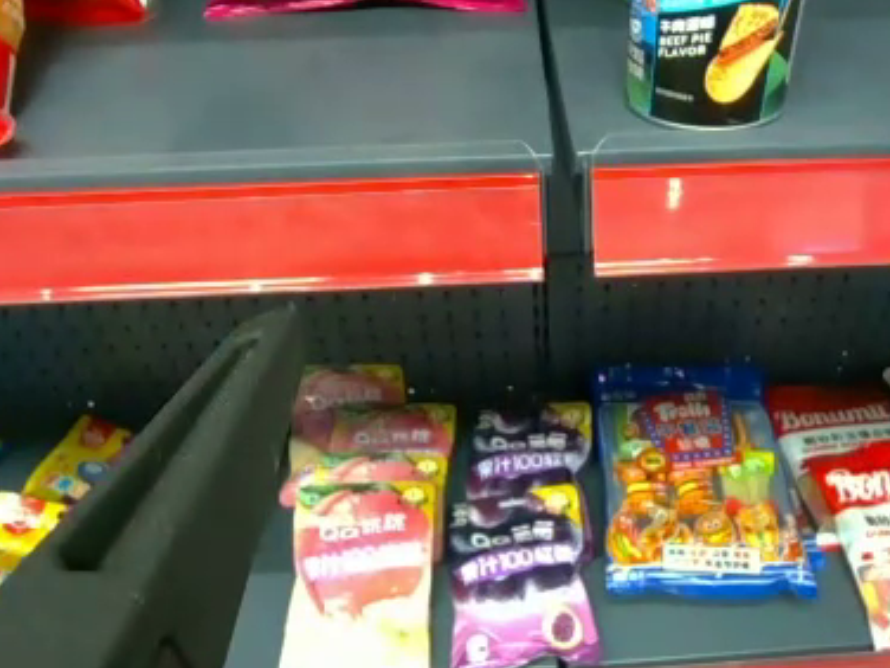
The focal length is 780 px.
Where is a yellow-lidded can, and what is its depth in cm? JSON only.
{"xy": [716, 39], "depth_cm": 27.9}
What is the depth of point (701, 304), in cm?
70.6
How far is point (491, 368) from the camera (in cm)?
72.5
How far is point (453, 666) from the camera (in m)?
0.556
